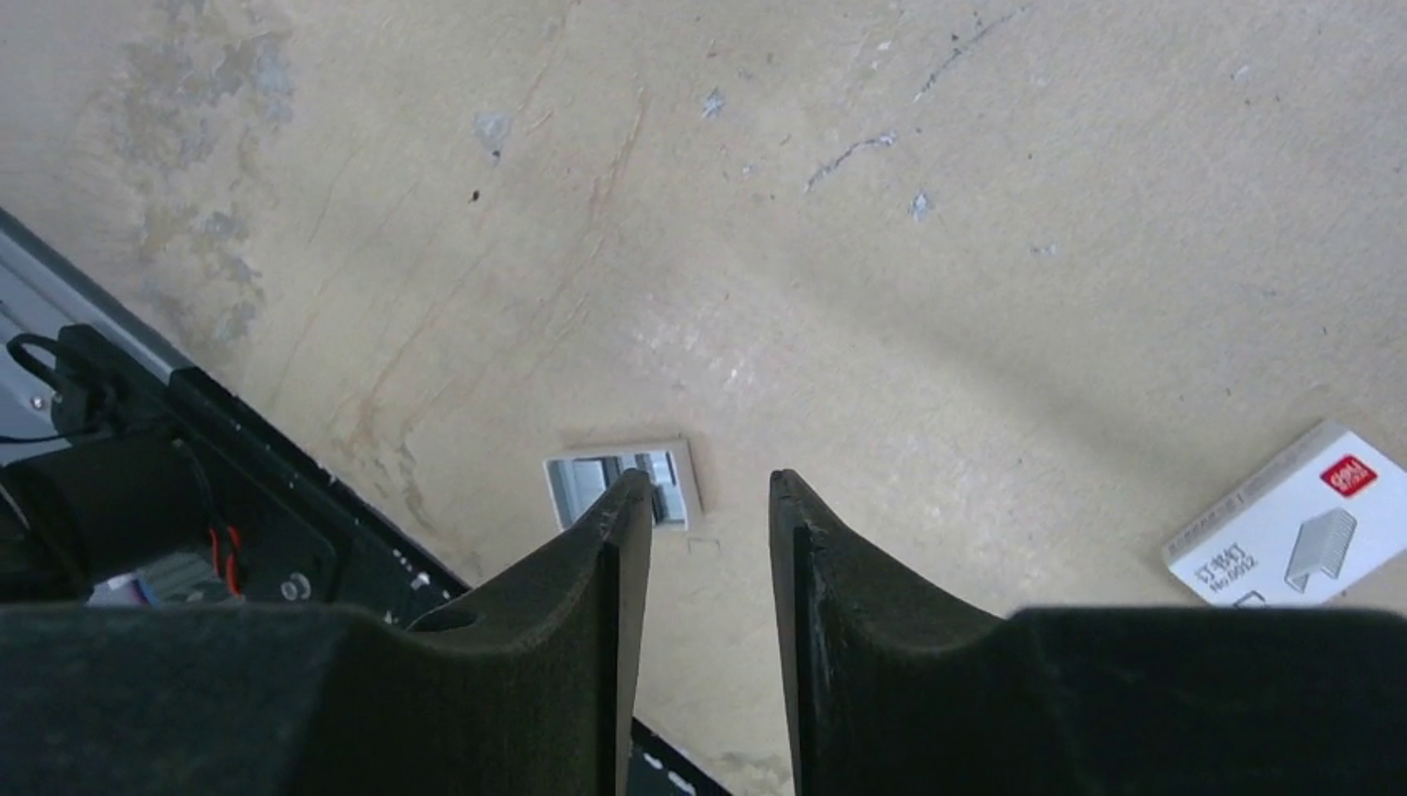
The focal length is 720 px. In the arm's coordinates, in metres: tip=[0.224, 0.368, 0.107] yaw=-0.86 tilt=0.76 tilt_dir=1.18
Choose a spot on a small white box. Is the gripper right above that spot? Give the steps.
Small white box: pixel (1301, 531)
Going straight down, the gripper lands at: (826, 394)
Error right in the picture ≈ 0.126 m
Error up in the picture ≈ -0.022 m
Picture right, in the arm's axes = (cos(yaw), sin(yaw)) = (cos(-0.86), sin(-0.86)) = (0.652, -0.758)
Picture up, in the arm's axes = (-sin(yaw), cos(yaw)) = (0.758, 0.652)
Move = error right × picture right + error up × picture up = 0.126 × (0.652, -0.758) + (-0.022) × (0.758, 0.652) = (0.065, -0.110) m
Goal = tip + move = (0.224, 0.368) + (0.065, -0.110) = (0.289, 0.258) m
Length of the move = √(0.065² + (-0.110)²) = 0.128 m
Lined up (within 0.02 m)? 0.128 ≥ 0.02, so no
